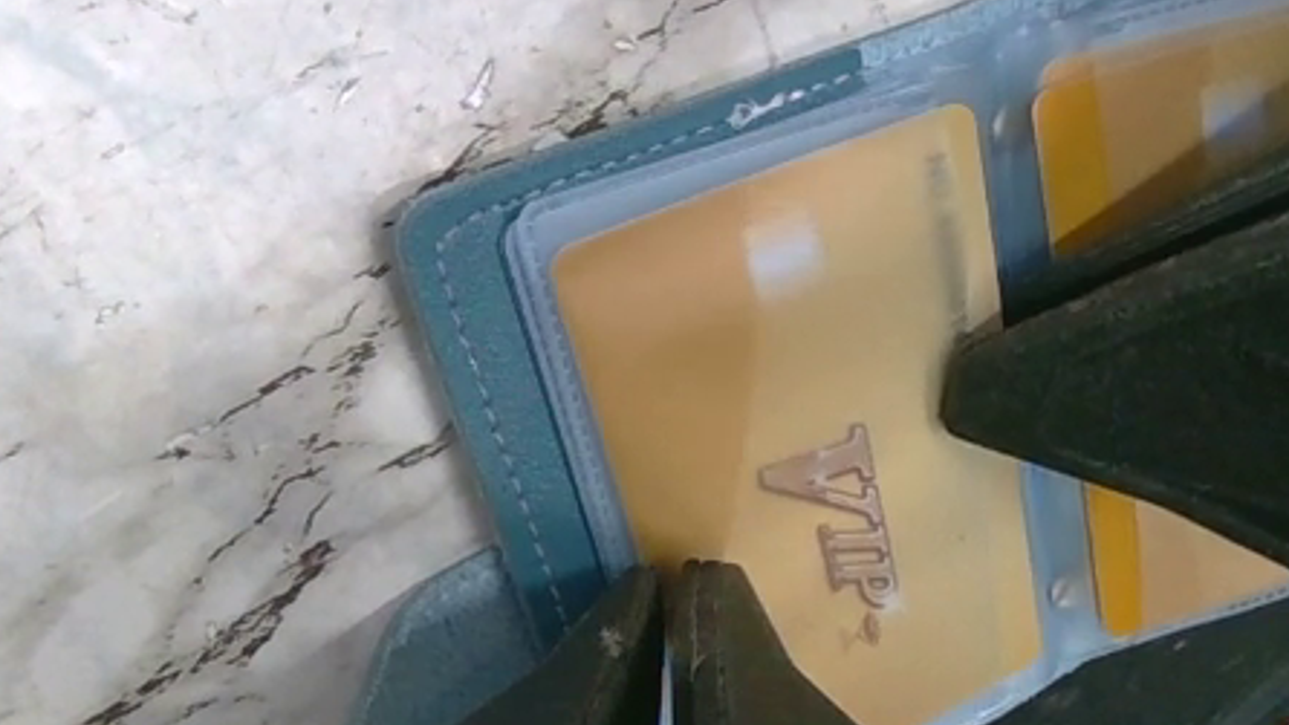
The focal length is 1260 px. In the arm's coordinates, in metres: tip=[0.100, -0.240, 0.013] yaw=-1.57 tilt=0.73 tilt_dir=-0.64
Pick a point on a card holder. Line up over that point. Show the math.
Card holder: at (463, 376)
Where the gripper would land: (641, 562)
Gap right in the picture ≈ -0.023 m
Gap up in the picture ≈ 0.029 m
Picture right, in the arm's axes = (cos(yaw), sin(yaw)) = (cos(-1.57), sin(-1.57)) = (0.001, -1.000)
Picture up, in the arm's axes = (-sin(yaw), cos(yaw)) = (1.000, 0.001)
Move = gap right × picture right + gap up × picture up = -0.023 × (0.001, -1.000) + 0.029 × (1.000, 0.001) = (0.029, 0.023) m
Target = tip + move = (0.100, -0.240) + (0.029, 0.023) = (0.129, -0.217) m
Distance to move = √(0.029² + 0.023²) = 0.037 m
Lined up before moving (within 0.02 m)? 0.037 ≥ 0.02, so no
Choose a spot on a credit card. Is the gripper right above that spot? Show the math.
Credit card: at (764, 385)
Where the gripper would land: (641, 562)
Gap right in the picture ≈ 0.013 m
Gap up in the picture ≈ 0.024 m
Picture right, in the arm's axes = (cos(yaw), sin(yaw)) = (cos(-1.57), sin(-1.57)) = (0.001, -1.000)
Picture up, in the arm's axes = (-sin(yaw), cos(yaw)) = (1.000, 0.001)
Move = gap right × picture right + gap up × picture up = 0.013 × (0.001, -1.000) + 0.024 × (1.000, 0.001) = (0.024, -0.013) m
Target = tip + move = (0.100, -0.240) + (0.024, -0.013) = (0.124, -0.253) m
Distance to move = √(0.024² + (-0.013)²) = 0.027 m
Lined up (within 0.02 m)? 0.027 ≥ 0.02, so no
